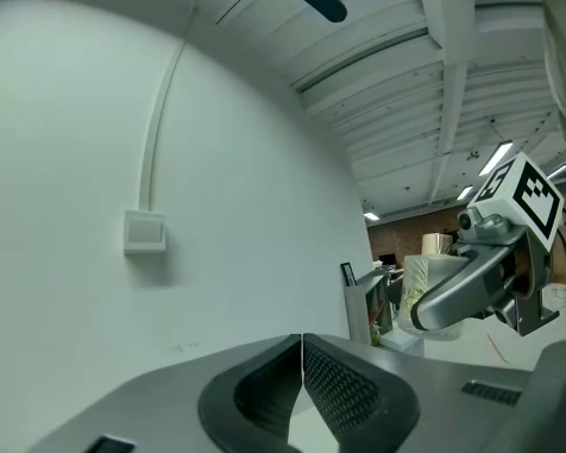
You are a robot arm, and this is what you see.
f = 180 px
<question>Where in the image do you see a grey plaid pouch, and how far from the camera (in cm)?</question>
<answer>This photo doesn't show any grey plaid pouch.</answer>
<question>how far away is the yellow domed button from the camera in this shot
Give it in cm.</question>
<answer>I'd need a view that shows the yellow domed button, and this one doesn't.</answer>
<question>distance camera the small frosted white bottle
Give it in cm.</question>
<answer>I don't see any small frosted white bottle in this image.</answer>
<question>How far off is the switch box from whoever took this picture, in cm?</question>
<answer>32.2 cm.</answer>
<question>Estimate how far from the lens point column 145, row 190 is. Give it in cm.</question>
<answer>37.5 cm.</answer>
